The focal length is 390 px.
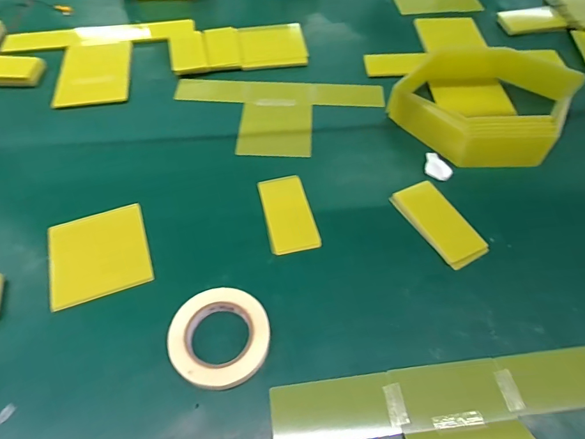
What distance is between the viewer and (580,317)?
53.2cm

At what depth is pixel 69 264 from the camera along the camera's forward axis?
0.542 meters

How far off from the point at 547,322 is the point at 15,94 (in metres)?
1.000

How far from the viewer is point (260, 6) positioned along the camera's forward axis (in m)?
1.284

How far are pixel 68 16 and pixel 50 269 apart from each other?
2.411 ft

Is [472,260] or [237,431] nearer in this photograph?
[237,431]

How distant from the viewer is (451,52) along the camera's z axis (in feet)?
3.124

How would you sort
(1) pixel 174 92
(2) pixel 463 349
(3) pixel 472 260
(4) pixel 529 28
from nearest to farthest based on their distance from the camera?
(2) pixel 463 349, (3) pixel 472 260, (1) pixel 174 92, (4) pixel 529 28

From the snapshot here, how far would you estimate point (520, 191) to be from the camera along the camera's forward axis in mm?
704

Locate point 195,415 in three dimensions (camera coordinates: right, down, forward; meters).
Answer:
(-0.111, 0.223, 0.443)

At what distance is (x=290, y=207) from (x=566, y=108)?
0.501 meters

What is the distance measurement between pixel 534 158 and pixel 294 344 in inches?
21.17

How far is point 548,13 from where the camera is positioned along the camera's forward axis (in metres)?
0.965

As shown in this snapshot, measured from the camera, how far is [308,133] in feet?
2.318

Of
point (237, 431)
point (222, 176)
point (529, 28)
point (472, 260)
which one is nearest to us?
point (237, 431)

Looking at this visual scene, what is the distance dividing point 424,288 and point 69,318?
0.479 m

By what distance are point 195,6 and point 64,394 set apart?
93.9 centimetres

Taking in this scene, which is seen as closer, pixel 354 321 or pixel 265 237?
pixel 354 321

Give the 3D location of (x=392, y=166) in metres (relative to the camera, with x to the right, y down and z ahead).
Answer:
(0.173, -0.092, 0.672)

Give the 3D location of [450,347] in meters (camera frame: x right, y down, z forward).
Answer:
(0.198, 0.160, 0.486)

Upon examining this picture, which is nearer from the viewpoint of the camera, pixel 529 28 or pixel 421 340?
pixel 421 340

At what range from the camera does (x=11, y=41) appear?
2.813 ft

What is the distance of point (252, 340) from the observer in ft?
1.544
